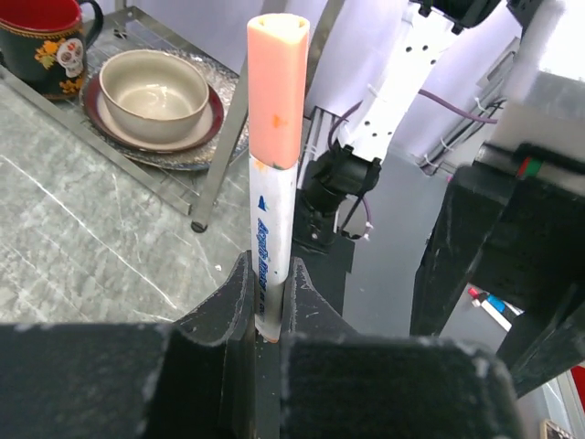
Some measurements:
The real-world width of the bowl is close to fourteen centimetres.
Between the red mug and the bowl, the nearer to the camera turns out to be the red mug.
